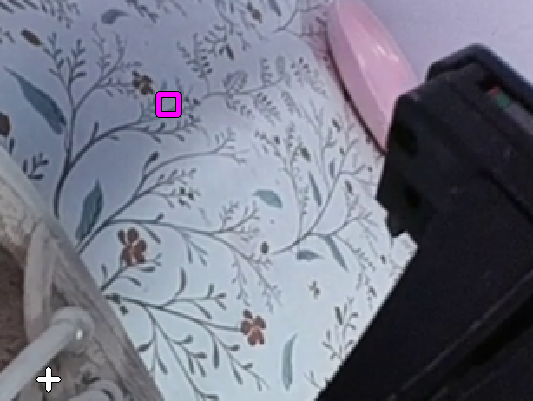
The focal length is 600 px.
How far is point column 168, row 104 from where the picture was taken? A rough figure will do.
0.28 metres

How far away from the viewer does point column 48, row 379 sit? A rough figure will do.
0.11 metres

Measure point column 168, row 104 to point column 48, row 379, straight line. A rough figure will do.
0.19 metres

